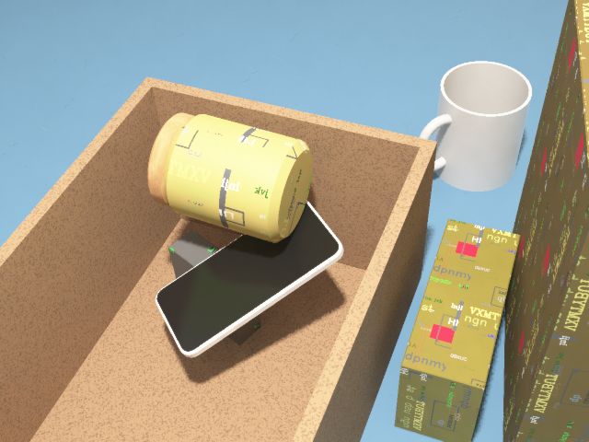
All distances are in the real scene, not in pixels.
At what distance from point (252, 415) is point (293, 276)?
12.4 cm

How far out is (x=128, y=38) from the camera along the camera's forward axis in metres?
1.023

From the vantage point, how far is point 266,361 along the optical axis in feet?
2.197

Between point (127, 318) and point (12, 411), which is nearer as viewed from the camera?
point (12, 411)

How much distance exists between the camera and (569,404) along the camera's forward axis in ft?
1.648

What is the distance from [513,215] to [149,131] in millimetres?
368

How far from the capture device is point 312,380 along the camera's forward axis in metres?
0.654

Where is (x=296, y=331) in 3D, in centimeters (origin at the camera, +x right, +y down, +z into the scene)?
(0.2, 9.8, 69.0)

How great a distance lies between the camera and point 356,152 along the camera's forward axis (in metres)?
0.630

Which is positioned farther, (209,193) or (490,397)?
(490,397)

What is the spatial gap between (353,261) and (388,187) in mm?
112

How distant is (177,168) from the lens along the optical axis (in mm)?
584

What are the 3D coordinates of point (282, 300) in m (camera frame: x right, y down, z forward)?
(-0.011, 0.073, 0.713)

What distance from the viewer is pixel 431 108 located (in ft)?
2.946

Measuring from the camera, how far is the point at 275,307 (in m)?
0.709

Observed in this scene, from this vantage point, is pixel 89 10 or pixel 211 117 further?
pixel 89 10

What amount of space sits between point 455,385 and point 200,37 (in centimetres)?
63.4
